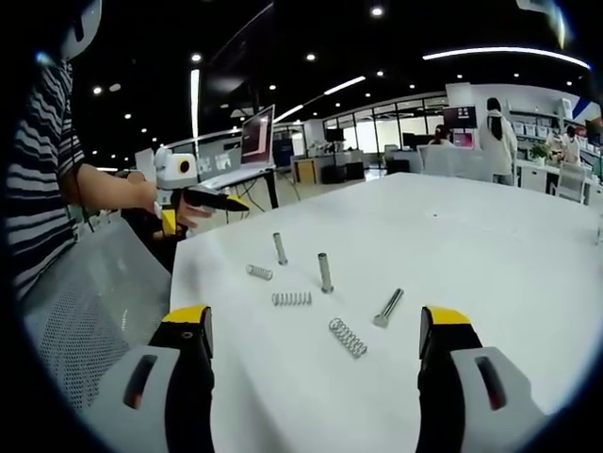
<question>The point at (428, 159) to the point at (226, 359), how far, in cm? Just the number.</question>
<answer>132.9</answer>
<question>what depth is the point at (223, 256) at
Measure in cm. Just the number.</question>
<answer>42.0</answer>
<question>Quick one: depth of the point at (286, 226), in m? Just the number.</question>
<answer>0.540</answer>
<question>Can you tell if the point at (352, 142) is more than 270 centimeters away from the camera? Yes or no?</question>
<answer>yes</answer>
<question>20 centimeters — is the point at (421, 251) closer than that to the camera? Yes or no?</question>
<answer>no</answer>
